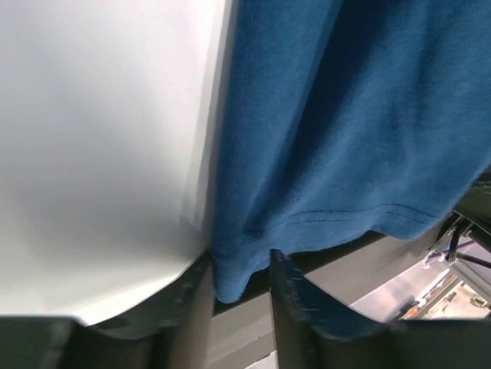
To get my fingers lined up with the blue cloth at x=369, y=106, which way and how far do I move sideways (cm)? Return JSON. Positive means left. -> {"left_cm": -4.8}
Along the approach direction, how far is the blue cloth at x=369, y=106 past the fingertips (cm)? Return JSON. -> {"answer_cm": 2.5}
